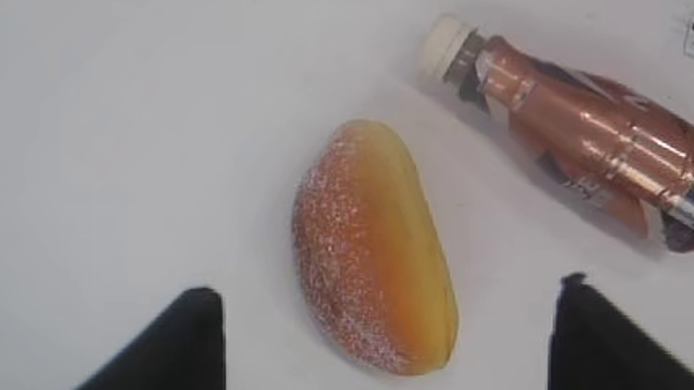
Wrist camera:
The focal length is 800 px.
What lateral offset do the fingertips have to make up to be aligned with the bread at (369,257)? Measure in centimetres. Tell me briefly.
=> Around 0.5 cm to the left.
Distance from the jaw tips to the bread at (369,257) along the approach axis? Measure in centimetres. Tell me briefly.
=> Approx. 18.5 cm.
Left or right of the claw is the bottle at (608,143)? Tell me briefly.
=> My answer: right.
Depth of the bottle at (608,143) from the viewer? Measure in centimetres. Tell me briefly.
=> Around 37.1 cm.
